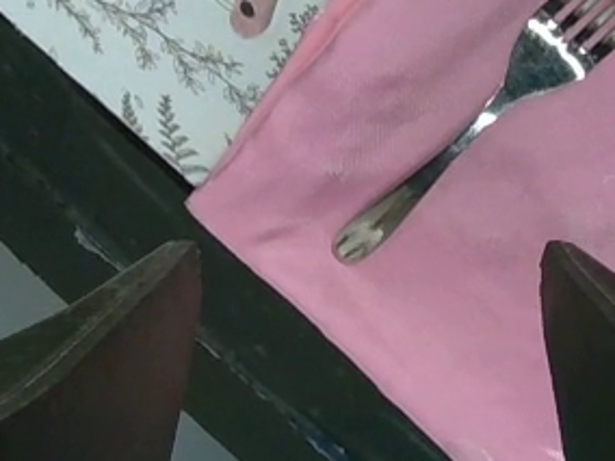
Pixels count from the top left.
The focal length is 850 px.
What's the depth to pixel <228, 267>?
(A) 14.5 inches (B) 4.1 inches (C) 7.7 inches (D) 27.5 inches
(A)
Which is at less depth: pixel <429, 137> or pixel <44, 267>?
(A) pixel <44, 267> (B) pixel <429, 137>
(B)
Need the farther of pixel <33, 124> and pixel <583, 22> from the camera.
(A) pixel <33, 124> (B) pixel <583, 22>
(A)
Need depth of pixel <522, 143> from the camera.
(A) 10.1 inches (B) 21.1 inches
(A)
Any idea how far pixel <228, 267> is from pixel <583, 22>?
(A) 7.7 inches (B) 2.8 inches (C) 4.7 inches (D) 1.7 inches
(A)
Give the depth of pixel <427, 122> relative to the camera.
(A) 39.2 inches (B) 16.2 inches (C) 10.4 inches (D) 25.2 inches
(C)
